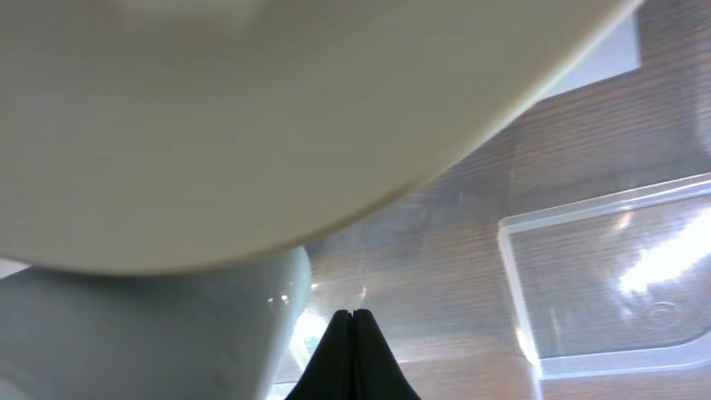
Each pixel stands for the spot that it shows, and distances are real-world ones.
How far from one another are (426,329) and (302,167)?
124 mm

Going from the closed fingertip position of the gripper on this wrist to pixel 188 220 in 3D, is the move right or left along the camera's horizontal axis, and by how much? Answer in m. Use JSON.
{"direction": "left", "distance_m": 0.030}

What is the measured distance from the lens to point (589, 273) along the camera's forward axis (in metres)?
0.133

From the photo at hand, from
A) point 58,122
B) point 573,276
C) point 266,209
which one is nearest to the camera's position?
point 266,209

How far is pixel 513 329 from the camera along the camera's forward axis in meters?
0.151

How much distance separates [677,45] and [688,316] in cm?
9.8

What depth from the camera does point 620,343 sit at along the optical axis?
14.3 cm

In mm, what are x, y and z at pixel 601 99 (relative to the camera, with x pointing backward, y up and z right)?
(-108, 31, 74)

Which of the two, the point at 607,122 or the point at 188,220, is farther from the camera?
the point at 607,122

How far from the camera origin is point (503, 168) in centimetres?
12.3

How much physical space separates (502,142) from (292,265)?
0.309 ft

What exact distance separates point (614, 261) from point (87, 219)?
0.524 ft

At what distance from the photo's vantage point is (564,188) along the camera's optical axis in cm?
12.1

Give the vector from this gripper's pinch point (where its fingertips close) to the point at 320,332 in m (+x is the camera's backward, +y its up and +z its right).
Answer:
(-0.079, -0.030, -0.017)

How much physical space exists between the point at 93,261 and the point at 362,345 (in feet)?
0.176

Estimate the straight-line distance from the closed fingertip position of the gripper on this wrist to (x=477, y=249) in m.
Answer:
0.065

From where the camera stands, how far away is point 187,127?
0.082 meters

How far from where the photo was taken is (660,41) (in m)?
0.099

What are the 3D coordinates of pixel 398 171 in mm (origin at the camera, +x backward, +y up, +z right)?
(-51, 4, 6)

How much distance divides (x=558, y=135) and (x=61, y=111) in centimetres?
14.1

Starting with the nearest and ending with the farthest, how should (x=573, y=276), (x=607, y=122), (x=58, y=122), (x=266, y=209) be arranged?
(x=266, y=209), (x=58, y=122), (x=607, y=122), (x=573, y=276)

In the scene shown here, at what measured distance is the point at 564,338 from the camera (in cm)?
14.7

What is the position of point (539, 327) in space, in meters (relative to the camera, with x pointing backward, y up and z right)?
(-0.148, -0.052, 0.075)

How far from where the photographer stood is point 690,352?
0.139 metres

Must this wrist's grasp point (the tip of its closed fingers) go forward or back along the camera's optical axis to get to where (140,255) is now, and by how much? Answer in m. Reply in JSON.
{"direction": "back", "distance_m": 0.030}

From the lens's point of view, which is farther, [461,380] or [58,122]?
[461,380]

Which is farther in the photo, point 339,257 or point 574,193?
point 339,257
